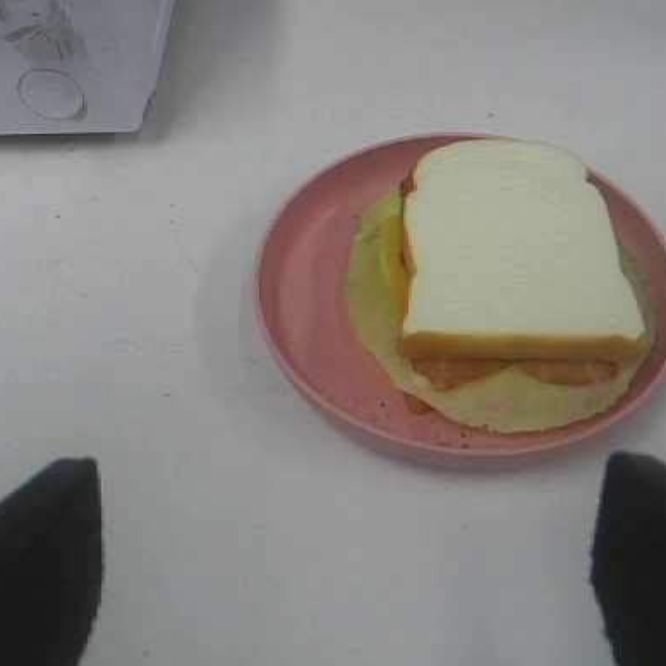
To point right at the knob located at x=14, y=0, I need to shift sixteen centimetres left and six centimetres up.
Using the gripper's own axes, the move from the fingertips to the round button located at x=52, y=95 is sixteen centimetres left, zero centimetres up and forty-one centimetres forward.
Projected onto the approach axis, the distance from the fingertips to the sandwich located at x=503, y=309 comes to twenty-five centimetres.
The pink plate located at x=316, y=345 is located thirty-one centimetres from the end effector's fingertips.
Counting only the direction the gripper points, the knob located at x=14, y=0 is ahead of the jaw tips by thirty-six centimetres.
